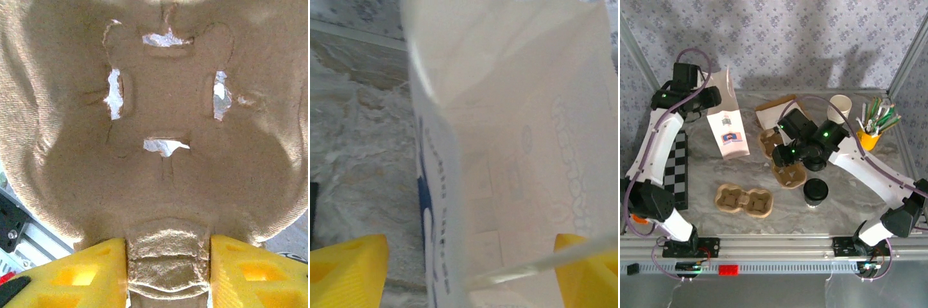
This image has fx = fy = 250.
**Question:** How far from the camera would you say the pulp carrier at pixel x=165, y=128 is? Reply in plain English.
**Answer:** The pulp carrier at pixel x=165, y=128 sits about 106 mm away.

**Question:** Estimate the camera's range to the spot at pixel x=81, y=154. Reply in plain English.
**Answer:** 97 mm or so.

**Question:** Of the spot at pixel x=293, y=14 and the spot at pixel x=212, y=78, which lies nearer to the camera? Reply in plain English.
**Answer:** The spot at pixel x=293, y=14, I think.

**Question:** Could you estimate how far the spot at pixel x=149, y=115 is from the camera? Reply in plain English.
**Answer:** Somewhere near 105 mm.

